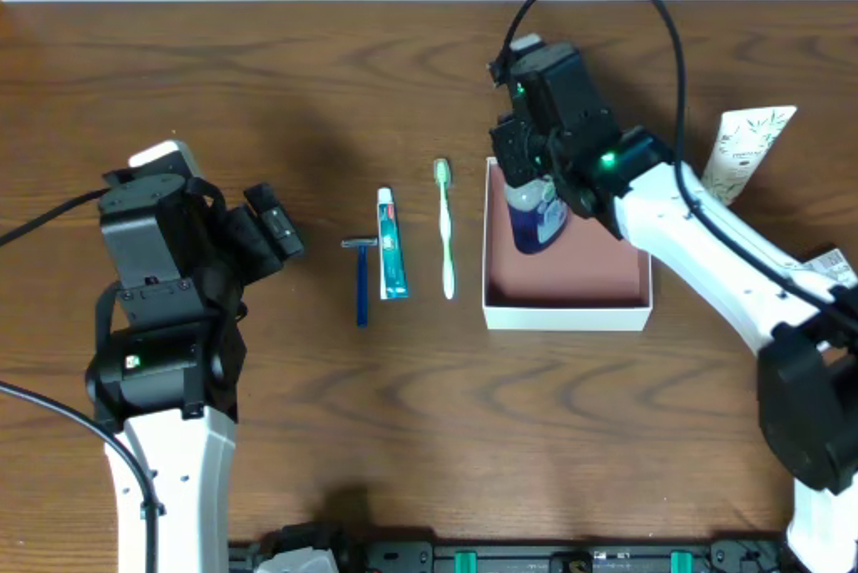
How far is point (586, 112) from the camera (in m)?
0.636
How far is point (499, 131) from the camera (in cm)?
74.4
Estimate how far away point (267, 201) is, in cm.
64.8
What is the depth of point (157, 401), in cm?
46.5
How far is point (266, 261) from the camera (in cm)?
64.5
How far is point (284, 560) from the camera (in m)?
0.664
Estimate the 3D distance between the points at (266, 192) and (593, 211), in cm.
27.6
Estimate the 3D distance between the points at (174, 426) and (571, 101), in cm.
38.1
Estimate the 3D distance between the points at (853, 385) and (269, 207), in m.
0.478
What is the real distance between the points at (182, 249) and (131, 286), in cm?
4.0
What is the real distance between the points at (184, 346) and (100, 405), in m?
0.058
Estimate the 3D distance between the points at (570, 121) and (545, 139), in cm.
7.9
